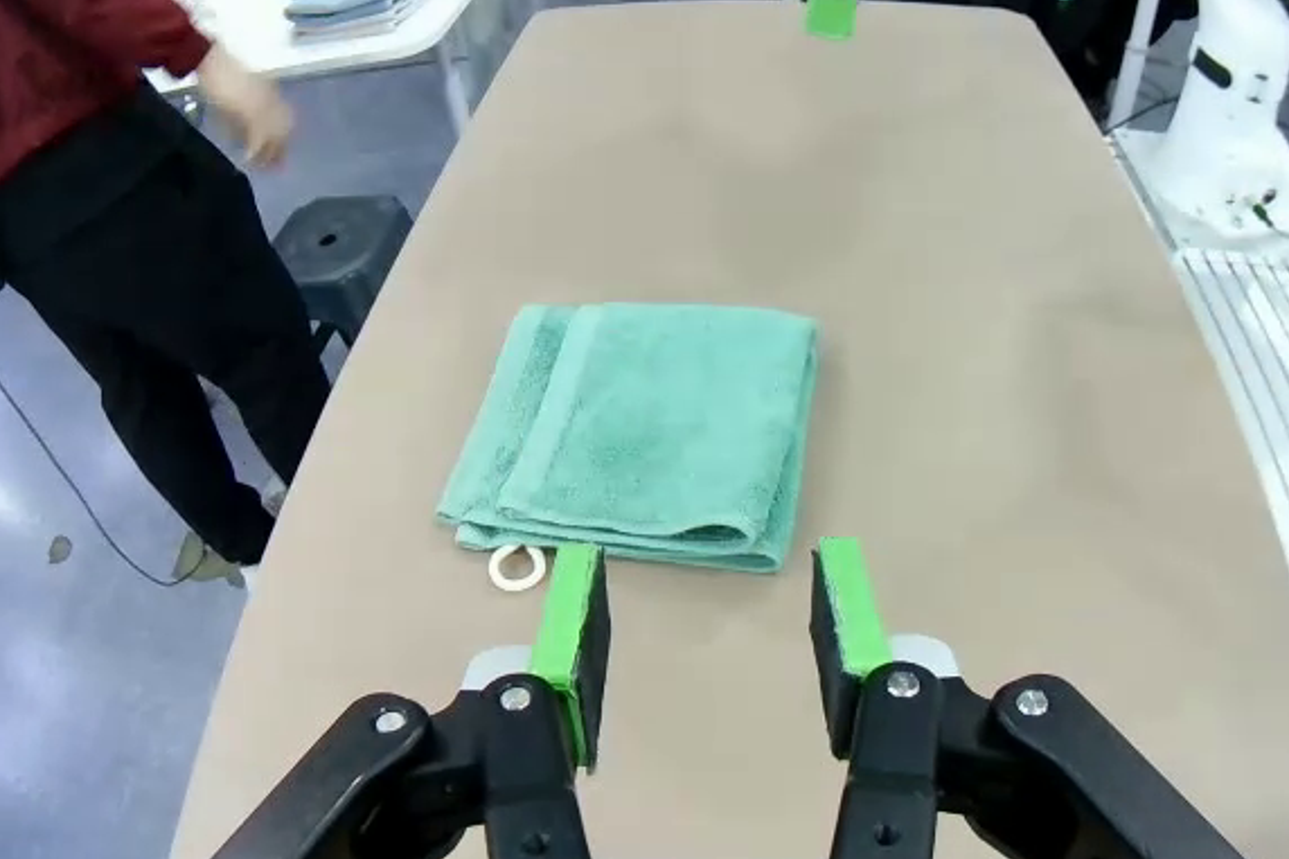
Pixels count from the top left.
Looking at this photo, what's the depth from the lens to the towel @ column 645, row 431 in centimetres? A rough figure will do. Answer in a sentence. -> The image puts the towel @ column 645, row 431 at a depth of 47 cm.
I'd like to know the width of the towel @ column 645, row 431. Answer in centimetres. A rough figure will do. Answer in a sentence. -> The real-world width of the towel @ column 645, row 431 is close to 20 cm.
